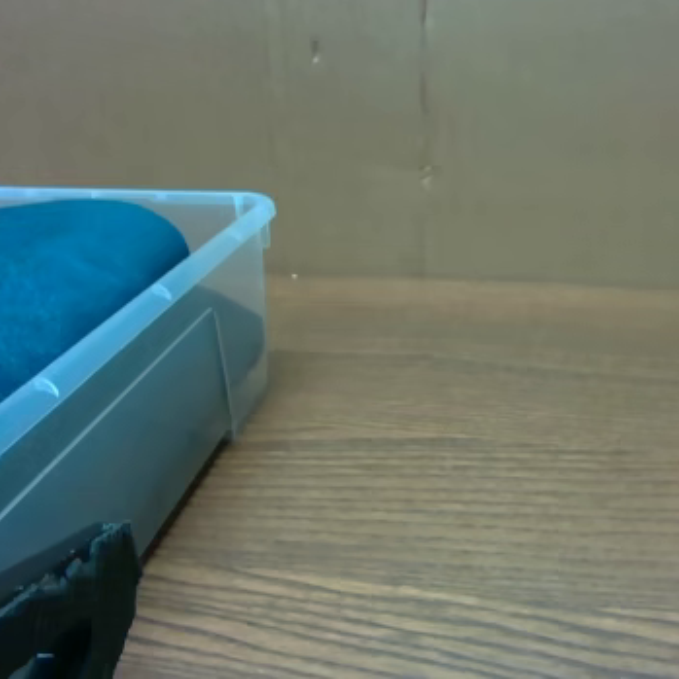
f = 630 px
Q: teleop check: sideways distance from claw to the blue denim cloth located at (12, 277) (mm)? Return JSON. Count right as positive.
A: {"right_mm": -205}
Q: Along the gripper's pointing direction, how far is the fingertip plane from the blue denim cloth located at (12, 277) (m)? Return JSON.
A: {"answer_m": 0.216}
